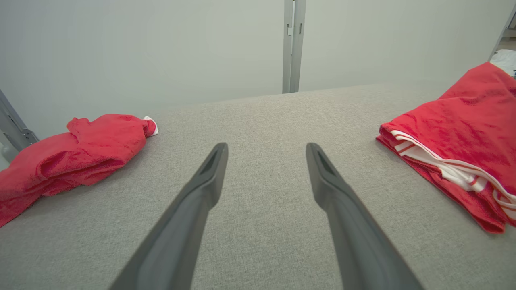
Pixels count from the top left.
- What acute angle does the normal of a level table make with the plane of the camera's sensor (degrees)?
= 39
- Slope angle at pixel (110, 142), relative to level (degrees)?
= 28
